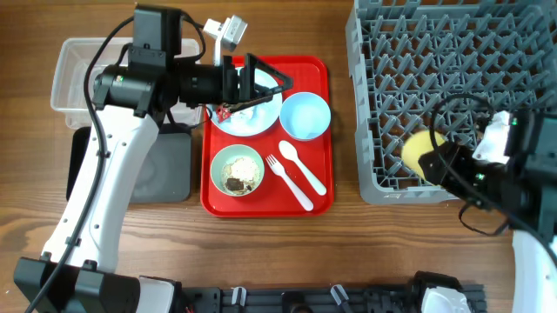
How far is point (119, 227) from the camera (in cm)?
44.1
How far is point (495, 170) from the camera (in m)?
0.521
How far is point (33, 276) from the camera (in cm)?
38.4
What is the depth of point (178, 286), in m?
0.701
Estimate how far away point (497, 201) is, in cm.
50.1
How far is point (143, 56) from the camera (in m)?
0.504
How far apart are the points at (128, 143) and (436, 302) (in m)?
0.529
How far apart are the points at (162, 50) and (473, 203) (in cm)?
48.5
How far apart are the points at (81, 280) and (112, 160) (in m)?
0.125
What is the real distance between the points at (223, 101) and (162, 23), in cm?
12.1
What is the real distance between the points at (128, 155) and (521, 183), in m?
0.435
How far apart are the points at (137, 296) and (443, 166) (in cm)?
45.2
